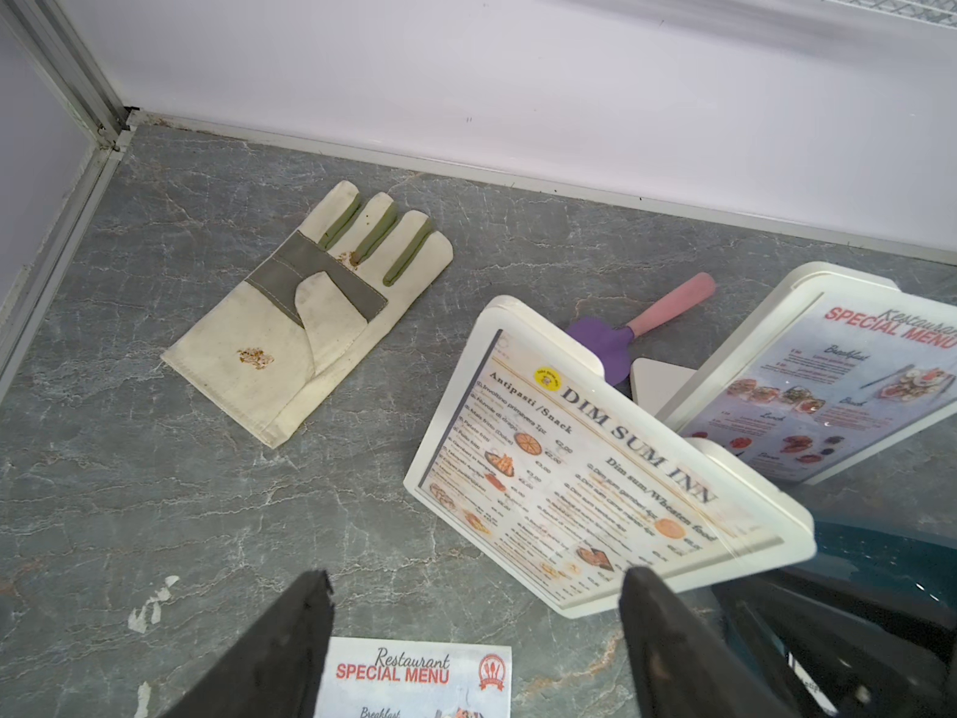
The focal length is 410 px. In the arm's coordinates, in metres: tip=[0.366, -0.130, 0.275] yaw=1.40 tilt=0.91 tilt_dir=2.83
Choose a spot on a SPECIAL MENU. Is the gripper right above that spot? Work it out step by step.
SPECIAL MENU: pixel (865, 380)
Going straight down, the gripper lands at: (411, 570)
Offset right in the image ~ 0.281 m
Offset up in the image ~ 0.104 m
Image right, in the arm's axes = (cos(yaw), sin(yaw)) = (cos(1.40), sin(1.40)) = (0.170, 0.985)
Image up, in the arm's axes = (-sin(yaw), cos(yaw)) = (-0.985, 0.170)
Move = offset right * image right + offset up * image up = 0.281 * (0.170, 0.985) + 0.104 * (-0.985, 0.170) = (-0.055, 0.294) m
Target = tip + move = (0.366, -0.130) + (-0.055, 0.294) = (0.311, 0.164) m
Distance to move = sqrt((-0.055)**2 + 0.294**2) = 0.299 m
Lined up (within 0.02 m)? 0.299 >= 0.02, so no
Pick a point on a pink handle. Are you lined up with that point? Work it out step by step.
Pink handle: pixel (639, 325)
Going straight down, the gripper lands at: (411, 570)
Offset right in the image ~ 0.225 m
Offset up in the image ~ 0.213 m
Image right, in the arm's axes = (cos(yaw), sin(yaw)) = (cos(1.40), sin(1.40)) = (0.170, 0.985)
Image up, in the arm's axes = (-sin(yaw), cos(yaw)) = (-0.985, 0.170)
Move = offset right * image right + offset up * image up = 0.225 * (0.170, 0.985) + 0.213 * (-0.985, 0.170) = (-0.172, 0.258) m
Target = tip + move = (0.366, -0.130) + (-0.172, 0.258) = (0.194, 0.128) m
Distance to move = sqrt((-0.172)**2 + 0.258**2) = 0.310 m
Lined up (within 0.02 m)? 0.310 >= 0.02, so no
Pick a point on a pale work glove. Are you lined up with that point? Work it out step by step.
Pale work glove: pixel (309, 317)
Going straight down, the gripper lands at: (411, 570)
Offset right in the image ~ -0.106 m
Offset up in the image ~ 0.200 m
Image right, in the arm's axes = (cos(yaw), sin(yaw)) = (cos(1.40), sin(1.40)) = (0.170, 0.985)
Image up, in the arm's axes = (-sin(yaw), cos(yaw)) = (-0.985, 0.170)
Move = offset right * image right + offset up * image up = -0.106 * (0.170, 0.985) + 0.200 * (-0.985, 0.170) = (-0.215, -0.070) m
Target = tip + move = (0.366, -0.130) + (-0.215, -0.070) = (0.151, -0.200) m
Distance to move = sqrt((-0.215)**2 + (-0.070)**2) = 0.226 m
Lined up (within 0.02 m)? 0.226 >= 0.02, so no
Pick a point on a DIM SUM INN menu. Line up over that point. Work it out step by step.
DIM SUM INN menu: pixel (586, 482)
Going straight down, the gripper lands at: (411, 570)
Offset right in the image ~ 0.079 m
Offset up in the image ~ 0.040 m
Image right, in the arm's axes = (cos(yaw), sin(yaw)) = (cos(1.40), sin(1.40)) = (0.170, 0.985)
Image up, in the arm's axes = (-sin(yaw), cos(yaw)) = (-0.985, 0.170)
Move = offset right * image right + offset up * image up = 0.079 * (0.170, 0.985) + 0.040 * (-0.985, 0.170) = (-0.026, 0.085) m
Target = tip + move = (0.366, -0.130) + (-0.026, 0.085) = (0.340, -0.045) m
Distance to move = sqrt((-0.026)**2 + 0.085**2) = 0.089 m
Lined up before the move (within 0.02 m)? 0.089 >= 0.02, so no
